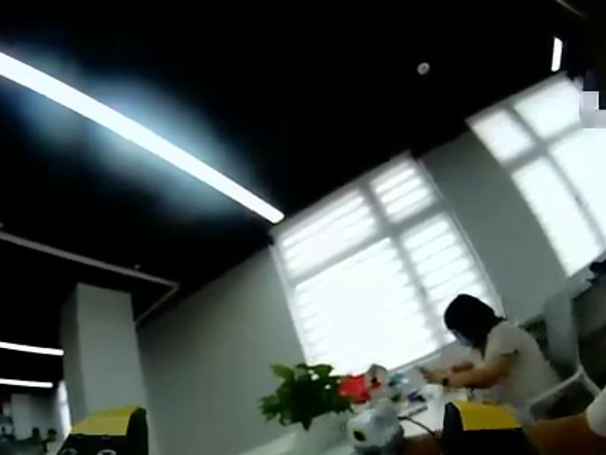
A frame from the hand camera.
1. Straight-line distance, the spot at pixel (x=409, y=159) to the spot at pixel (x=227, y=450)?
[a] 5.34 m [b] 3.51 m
[b]
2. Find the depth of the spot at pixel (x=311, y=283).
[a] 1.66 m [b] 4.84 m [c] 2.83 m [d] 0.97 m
[c]
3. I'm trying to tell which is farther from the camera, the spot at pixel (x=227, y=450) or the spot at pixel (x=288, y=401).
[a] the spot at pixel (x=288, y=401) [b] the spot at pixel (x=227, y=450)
[b]
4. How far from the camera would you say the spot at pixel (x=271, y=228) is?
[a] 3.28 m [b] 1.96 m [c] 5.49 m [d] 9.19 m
[a]
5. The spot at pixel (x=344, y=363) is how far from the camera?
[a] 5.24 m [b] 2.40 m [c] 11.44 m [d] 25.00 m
[b]
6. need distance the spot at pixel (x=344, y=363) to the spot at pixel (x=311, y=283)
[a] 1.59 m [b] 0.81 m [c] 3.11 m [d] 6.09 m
[b]
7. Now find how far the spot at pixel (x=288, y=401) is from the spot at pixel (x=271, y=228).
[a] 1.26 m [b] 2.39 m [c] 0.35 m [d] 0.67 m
[b]
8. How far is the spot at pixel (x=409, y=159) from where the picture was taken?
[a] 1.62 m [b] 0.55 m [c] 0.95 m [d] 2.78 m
[d]
